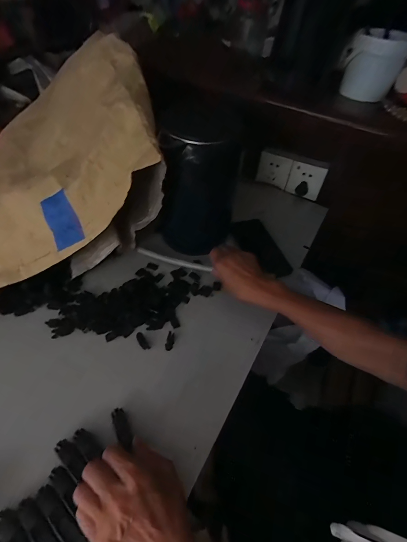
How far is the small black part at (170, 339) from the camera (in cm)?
41.9
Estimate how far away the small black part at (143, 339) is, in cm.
41.3
